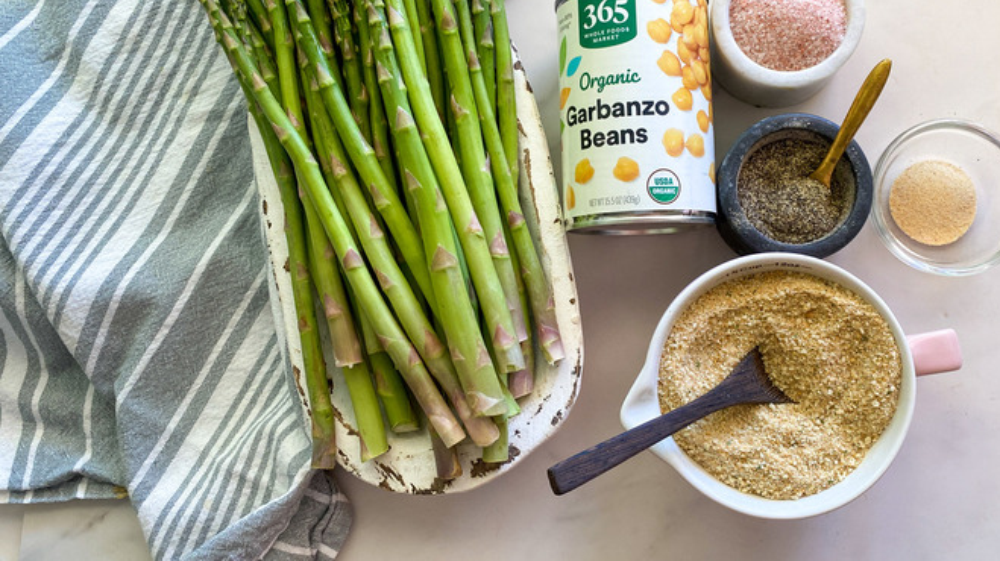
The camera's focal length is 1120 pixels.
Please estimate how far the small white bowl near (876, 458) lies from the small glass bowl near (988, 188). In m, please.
0.154 meters

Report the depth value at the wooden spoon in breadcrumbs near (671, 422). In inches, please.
18.4 inches

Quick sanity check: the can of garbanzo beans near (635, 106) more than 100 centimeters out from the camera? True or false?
False

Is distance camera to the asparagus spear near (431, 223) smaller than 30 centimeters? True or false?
False

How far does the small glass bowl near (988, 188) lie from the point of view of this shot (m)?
0.546 meters

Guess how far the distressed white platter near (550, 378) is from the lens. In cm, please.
49.3 centimeters

